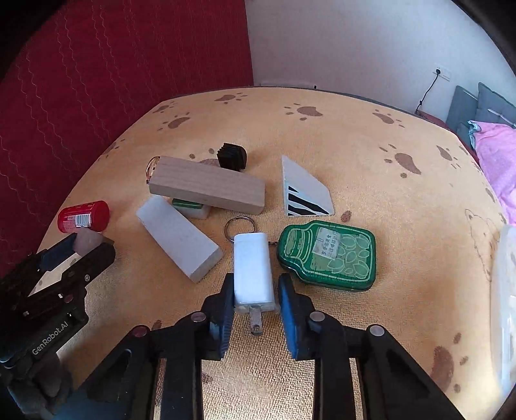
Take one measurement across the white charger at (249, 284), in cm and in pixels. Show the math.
Real size ≈ 2.0 cm
Opposite edges: (234, 285), (272, 283)
Size in the image = √((272 − 234)² + (285 − 283)²) = 38 px
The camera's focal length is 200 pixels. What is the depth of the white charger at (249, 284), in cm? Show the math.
Distance from the camera = focal length × real size / size in the image = 200 × 2.0 / 38 = 10.5 cm
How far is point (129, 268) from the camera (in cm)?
14.1
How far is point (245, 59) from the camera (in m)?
0.927
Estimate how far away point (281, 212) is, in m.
0.161
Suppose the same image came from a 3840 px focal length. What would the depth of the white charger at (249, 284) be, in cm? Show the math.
Distance from the camera = focal length × real size / size in the image = 3840 × 2.0 / 38 = 202.1 cm
